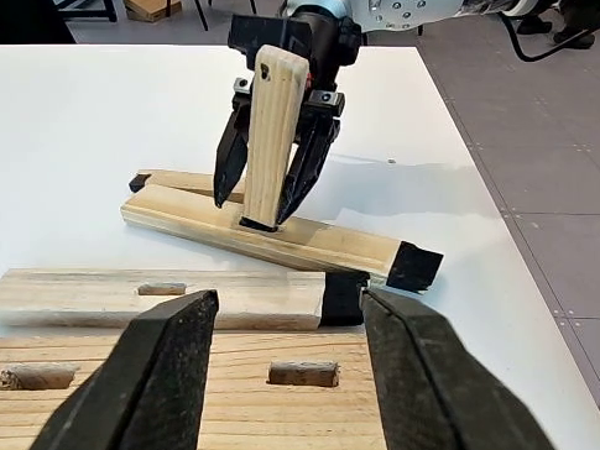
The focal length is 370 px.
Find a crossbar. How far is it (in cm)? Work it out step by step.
Pixel: (275, 114)
Edges: (251, 219), (285, 50)
Size in the image = sqrt((285 - 251)^2 + (219 - 50)^2) = 172 px
Real size: about 9.9 cm
Distance = focal length * real size / size in the image = 370 * 9.9 / 172 = 21.3 cm
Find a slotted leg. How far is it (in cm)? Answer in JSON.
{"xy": [343, 245], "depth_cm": 26.4}
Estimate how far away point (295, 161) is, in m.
0.26
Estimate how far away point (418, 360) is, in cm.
6.5
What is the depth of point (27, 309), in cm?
23.1
